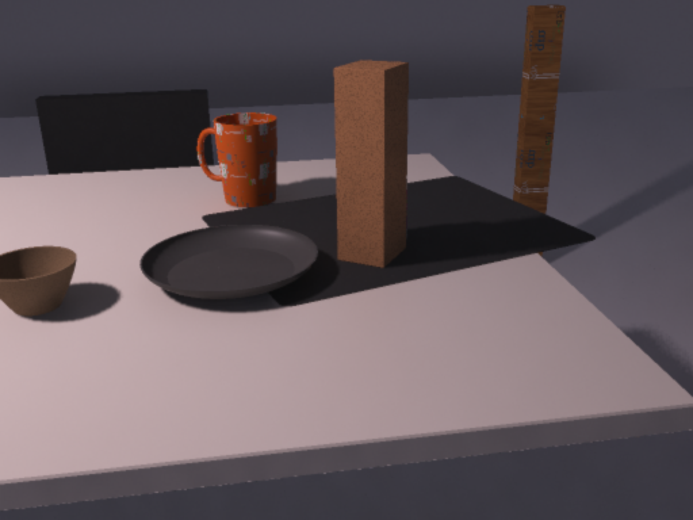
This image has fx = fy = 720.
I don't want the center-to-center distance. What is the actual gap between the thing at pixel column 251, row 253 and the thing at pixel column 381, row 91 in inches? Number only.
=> 1.2
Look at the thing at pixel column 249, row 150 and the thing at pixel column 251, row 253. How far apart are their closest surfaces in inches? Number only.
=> 6.0
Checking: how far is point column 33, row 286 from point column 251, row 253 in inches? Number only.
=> 10.7
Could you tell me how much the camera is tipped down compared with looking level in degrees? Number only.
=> 23
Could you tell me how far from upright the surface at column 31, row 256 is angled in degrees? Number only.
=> 19
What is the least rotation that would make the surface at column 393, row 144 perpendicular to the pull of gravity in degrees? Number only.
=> 90
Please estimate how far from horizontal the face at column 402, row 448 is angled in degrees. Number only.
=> 90
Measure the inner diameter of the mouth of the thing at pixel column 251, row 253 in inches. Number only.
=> 8.2
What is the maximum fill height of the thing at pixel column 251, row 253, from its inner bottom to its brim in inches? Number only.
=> 0.9
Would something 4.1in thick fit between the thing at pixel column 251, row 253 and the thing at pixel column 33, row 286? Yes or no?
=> no
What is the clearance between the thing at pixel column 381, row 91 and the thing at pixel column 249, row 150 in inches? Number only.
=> 8.4
